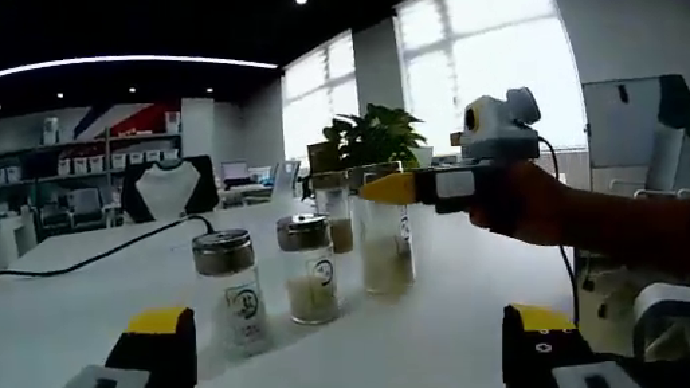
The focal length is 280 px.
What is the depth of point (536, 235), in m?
0.224
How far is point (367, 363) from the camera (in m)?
0.163
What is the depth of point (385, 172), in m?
0.249
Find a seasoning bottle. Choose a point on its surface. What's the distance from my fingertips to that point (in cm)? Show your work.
Where the fingertips would meet: at (345, 296), depth ≈ 12.4 cm
Seasoning bottle: at (302, 235), depth ≈ 21.6 cm
Ahead = object depth − fingertip depth = 21.6 − 12.4 = 9.2 cm
Right of the fingertips ≈ -3.5 cm
Down from the fingertips ≈ -1.3 cm
Total distance = √(ahead² + right² + down²) = √(9.2² + (-3.5)² + (-1.3)²) = 9.9 cm
